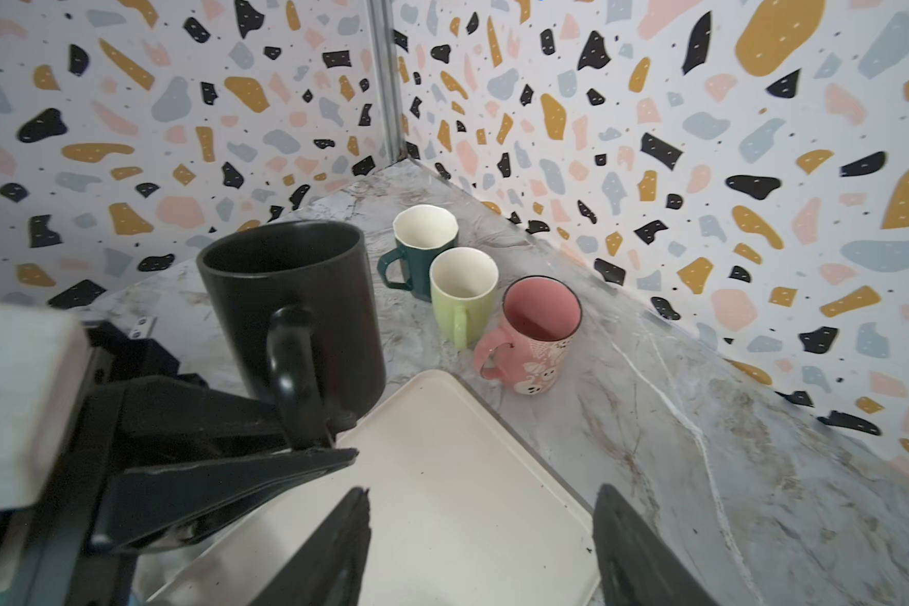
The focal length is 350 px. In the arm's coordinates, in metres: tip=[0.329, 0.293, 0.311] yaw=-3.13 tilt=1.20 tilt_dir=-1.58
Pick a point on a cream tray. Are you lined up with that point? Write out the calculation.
Cream tray: at (450, 483)
Going straight down, the gripper lands at: (461, 600)
Offset right in the image ≈ -0.015 m
Offset up in the image ≈ 0.091 m
Image right, in the arm's axes = (cos(yaw), sin(yaw)) = (cos(-3.13), sin(-3.13)) = (-1.000, -0.012)
Image up, in the arm's axes = (-sin(yaw), cos(yaw)) = (0.012, -1.000)
Move = offset right × image right + offset up × image up = -0.015 × (-1.000, -0.012) + 0.091 × (0.012, -1.000) = (0.016, -0.091) m
Target = tip + move = (0.329, 0.293) + (0.016, -0.091) = (0.345, 0.202) m
Distance to move = √(0.016² + (-0.091)²) = 0.092 m
Lined up (within 0.02 m)? 0.092 ≥ 0.02, so no
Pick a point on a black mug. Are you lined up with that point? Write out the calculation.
Black mug: at (295, 300)
Going straight down, the gripper lands at: (461, 600)
Offset right in the image ≈ -0.084 m
Offset up in the image ≈ 0.085 m
Image right, in the arm's axes = (cos(yaw), sin(yaw)) = (cos(-3.13), sin(-3.13)) = (-1.000, -0.012)
Image up, in the arm's axes = (-sin(yaw), cos(yaw)) = (0.012, -1.000)
Move = offset right × image right + offset up × image up = -0.084 × (-1.000, -0.012) + 0.085 × (0.012, -1.000) = (0.085, -0.084) m
Target = tip + move = (0.329, 0.293) + (0.085, -0.084) = (0.414, 0.209) m
Distance to move = √(0.085² + (-0.084)²) = 0.120 m
Lined up (within 0.02 m)? 0.120 ≥ 0.02, so no
